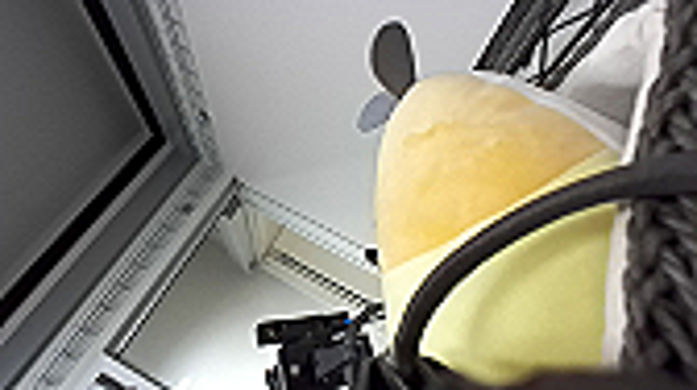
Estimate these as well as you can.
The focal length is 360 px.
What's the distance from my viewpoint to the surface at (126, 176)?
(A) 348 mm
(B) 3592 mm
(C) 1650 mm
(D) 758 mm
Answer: (C) 1650 mm
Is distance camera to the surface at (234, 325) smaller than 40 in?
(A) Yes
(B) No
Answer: (B) No
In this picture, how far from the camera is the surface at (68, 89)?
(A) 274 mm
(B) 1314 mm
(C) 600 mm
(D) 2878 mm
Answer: (B) 1314 mm
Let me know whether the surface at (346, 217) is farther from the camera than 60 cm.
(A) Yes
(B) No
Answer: (A) Yes
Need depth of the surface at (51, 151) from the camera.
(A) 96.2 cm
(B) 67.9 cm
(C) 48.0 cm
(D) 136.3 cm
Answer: (D) 136.3 cm
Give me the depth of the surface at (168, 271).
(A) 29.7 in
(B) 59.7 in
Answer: (B) 59.7 in
